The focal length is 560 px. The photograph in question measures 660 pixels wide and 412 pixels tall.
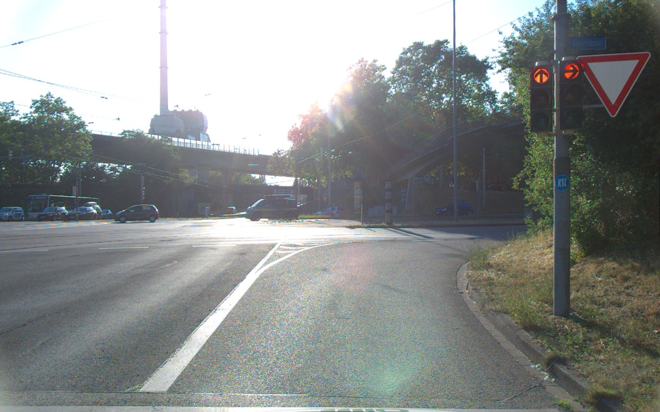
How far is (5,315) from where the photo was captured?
750cm

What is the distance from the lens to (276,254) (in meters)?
16.2

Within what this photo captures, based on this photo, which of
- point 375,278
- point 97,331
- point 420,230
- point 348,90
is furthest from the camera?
point 348,90

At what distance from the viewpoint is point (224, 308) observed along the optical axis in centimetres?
798

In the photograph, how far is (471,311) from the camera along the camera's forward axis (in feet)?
26.5

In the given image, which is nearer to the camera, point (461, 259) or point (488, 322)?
point (488, 322)

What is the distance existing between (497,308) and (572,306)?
991 millimetres

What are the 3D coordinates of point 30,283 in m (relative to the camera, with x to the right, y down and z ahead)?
(-5.79, 1.46, 10.54)

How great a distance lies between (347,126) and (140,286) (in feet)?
223

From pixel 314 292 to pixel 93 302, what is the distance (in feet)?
11.4

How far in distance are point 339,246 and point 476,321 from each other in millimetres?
11713

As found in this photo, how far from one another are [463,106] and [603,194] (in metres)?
64.1

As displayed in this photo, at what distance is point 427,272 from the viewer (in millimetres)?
12340

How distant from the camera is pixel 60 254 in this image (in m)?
16.0

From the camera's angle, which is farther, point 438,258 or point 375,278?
point 438,258

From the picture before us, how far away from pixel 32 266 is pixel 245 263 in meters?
4.94

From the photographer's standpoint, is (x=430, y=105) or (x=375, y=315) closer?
(x=375, y=315)

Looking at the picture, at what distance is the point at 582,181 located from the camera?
10.3m

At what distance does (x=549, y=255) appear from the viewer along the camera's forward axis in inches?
474

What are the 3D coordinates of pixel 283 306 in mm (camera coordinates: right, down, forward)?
(-771, 1467, 8230)

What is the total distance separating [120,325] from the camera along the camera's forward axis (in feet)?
22.6

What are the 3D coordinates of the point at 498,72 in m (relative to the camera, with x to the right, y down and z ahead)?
(3.23, -2.45, 10.99)

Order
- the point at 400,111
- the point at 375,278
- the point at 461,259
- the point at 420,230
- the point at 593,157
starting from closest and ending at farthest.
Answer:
the point at 593,157
the point at 375,278
the point at 461,259
the point at 420,230
the point at 400,111
